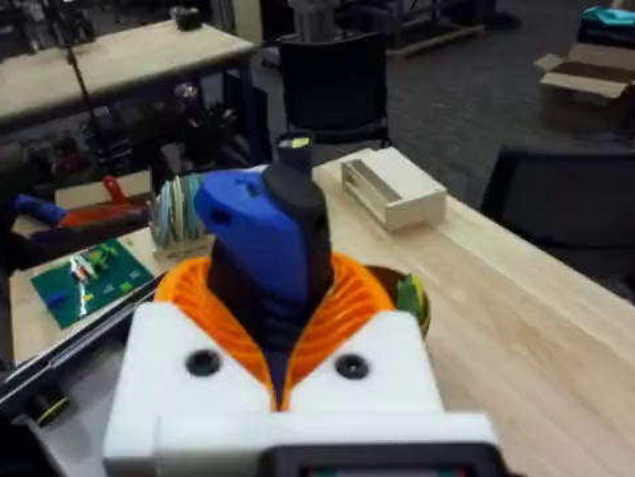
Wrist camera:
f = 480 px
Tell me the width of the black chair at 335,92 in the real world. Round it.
44 centimeters
